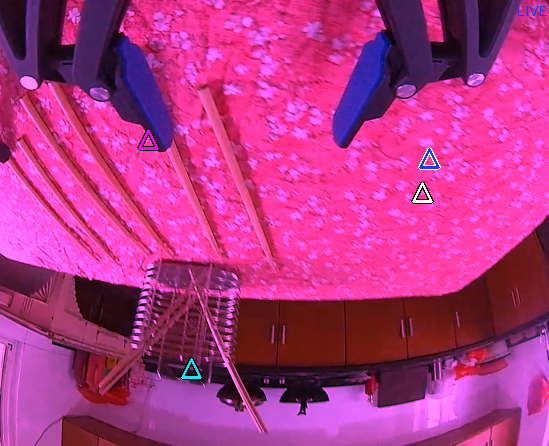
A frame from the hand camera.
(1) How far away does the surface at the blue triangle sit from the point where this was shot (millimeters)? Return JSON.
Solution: {"value_mm": 176}
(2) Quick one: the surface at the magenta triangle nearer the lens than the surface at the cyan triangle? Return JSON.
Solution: {"value": true}
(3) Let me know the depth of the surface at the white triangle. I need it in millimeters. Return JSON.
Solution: {"value_mm": 211}
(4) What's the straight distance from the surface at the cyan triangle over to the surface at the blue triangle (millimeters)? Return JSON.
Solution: {"value_mm": 382}
